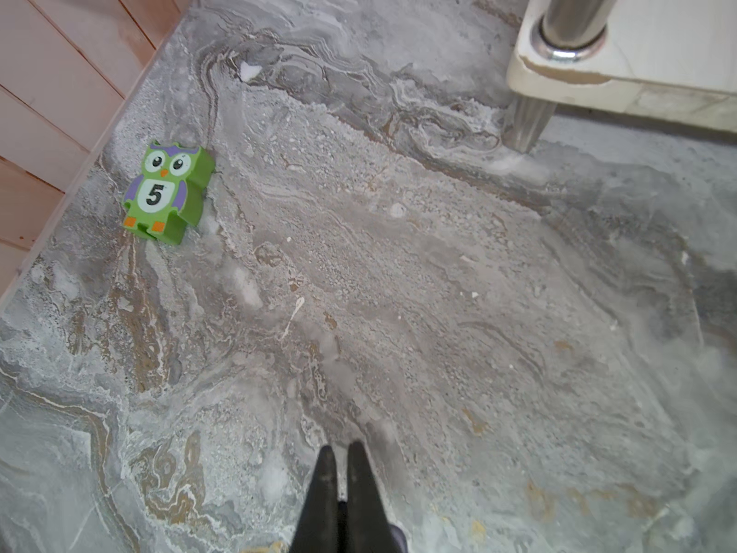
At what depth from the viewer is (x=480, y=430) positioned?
0.552 ft

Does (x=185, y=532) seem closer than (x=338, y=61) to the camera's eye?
Yes

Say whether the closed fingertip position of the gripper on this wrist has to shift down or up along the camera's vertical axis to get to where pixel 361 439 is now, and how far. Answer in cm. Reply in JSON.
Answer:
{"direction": "down", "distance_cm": 3.3}

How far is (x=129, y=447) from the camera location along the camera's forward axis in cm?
18.4

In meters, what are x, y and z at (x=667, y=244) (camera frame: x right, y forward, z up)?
(0.164, 0.185, 0.016)

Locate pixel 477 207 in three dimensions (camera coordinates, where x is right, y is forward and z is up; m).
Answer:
(0.068, 0.202, 0.040)

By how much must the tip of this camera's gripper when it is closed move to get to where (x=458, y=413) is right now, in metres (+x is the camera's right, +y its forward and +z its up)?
(0.055, 0.077, -0.017)

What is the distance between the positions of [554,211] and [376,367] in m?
0.139

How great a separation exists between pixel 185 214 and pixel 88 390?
0.130 m

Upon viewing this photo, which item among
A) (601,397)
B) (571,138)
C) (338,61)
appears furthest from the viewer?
(338,61)

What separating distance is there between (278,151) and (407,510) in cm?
23.2

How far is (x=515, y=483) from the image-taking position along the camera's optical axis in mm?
160

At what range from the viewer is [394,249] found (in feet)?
0.657

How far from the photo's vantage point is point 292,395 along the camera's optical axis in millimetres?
182

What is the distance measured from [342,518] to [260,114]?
0.842ft

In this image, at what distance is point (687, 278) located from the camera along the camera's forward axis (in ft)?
0.586

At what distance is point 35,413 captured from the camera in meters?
0.196

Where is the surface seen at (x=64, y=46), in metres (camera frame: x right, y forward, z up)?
(-0.303, 0.289, 0.214)

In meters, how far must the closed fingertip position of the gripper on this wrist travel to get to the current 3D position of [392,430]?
0.085

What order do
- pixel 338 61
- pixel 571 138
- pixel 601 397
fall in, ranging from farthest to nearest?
pixel 338 61 → pixel 571 138 → pixel 601 397

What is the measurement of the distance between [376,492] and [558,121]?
23.2cm

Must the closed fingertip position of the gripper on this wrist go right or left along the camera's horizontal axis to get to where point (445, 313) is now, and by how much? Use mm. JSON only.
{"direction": "right", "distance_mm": 51}

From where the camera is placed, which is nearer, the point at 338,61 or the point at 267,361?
the point at 267,361

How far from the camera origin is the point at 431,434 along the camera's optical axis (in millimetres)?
170

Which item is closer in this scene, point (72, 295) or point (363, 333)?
point (363, 333)

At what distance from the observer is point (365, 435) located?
0.566 ft

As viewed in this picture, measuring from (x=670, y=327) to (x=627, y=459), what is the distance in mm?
68
